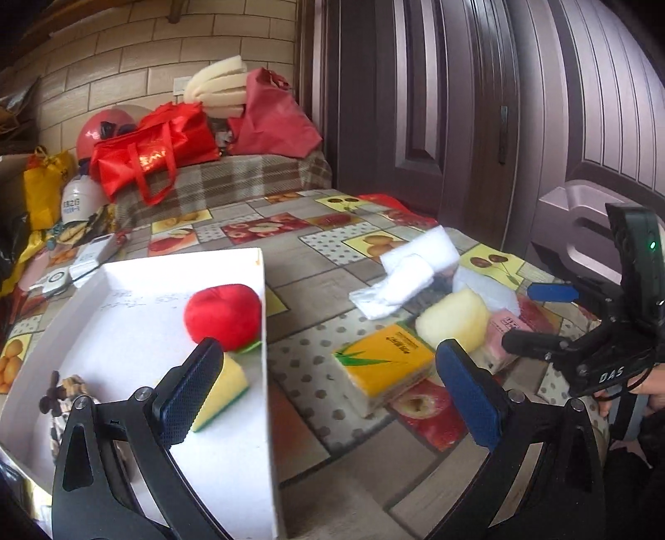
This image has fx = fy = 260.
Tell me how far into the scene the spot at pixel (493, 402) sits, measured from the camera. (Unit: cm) 6 centimetres
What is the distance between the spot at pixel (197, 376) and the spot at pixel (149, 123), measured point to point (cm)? 83 centimetres
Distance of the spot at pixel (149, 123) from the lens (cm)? 53 centimetres
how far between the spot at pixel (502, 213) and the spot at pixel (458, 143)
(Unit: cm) 29 centimetres
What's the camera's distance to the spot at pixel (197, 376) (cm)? 8 centimetres
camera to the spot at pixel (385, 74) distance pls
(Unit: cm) 76 centimetres
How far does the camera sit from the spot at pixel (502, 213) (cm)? 49 centimetres
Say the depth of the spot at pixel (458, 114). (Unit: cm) 59 centimetres
